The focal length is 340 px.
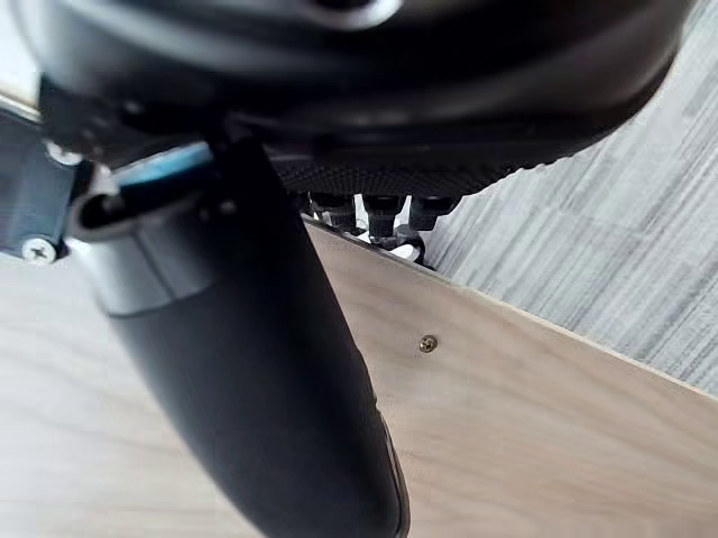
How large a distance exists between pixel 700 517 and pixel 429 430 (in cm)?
30.1

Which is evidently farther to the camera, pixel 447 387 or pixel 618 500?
pixel 618 500

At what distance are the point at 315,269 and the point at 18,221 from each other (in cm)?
10.4

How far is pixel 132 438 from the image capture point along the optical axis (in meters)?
0.14

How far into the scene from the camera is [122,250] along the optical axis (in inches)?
1.79

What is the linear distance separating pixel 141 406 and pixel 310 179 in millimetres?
121

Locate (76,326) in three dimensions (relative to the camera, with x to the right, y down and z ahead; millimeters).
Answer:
(-101, 19, 118)

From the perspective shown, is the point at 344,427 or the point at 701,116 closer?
the point at 344,427

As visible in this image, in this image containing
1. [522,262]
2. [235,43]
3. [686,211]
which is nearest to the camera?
[235,43]

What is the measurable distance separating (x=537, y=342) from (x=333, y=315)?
0.15 m

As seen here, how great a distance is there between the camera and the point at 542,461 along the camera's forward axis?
0.20 meters

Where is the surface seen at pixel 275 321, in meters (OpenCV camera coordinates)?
(-0.014, 0.008, 0.054)

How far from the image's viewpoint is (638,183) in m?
0.75

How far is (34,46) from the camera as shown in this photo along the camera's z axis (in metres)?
0.05

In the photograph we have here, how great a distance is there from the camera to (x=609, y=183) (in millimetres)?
812

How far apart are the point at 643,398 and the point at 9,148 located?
31.7 centimetres

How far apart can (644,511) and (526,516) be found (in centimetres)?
11.4

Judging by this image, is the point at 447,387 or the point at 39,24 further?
the point at 447,387

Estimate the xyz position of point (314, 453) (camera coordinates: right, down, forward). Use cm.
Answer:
(-0.9, 3.4, 6.3)

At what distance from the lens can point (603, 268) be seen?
76.7 cm

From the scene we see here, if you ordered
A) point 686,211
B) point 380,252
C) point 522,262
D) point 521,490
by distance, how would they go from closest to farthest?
1. point 380,252
2. point 521,490
3. point 686,211
4. point 522,262

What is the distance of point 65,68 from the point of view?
0.05m

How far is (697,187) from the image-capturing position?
66.7 centimetres
